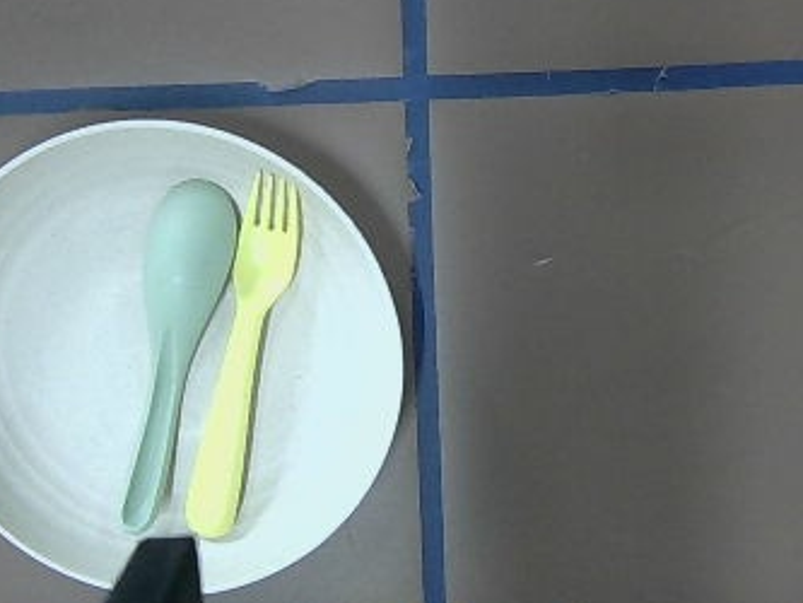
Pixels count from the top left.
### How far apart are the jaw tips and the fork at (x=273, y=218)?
32.0cm.

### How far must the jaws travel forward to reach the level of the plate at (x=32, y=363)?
31.2cm.

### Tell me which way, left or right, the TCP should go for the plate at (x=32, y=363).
Left.

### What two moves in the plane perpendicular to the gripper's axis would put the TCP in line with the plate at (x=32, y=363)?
Left by 19.9cm and down by 5.9cm.

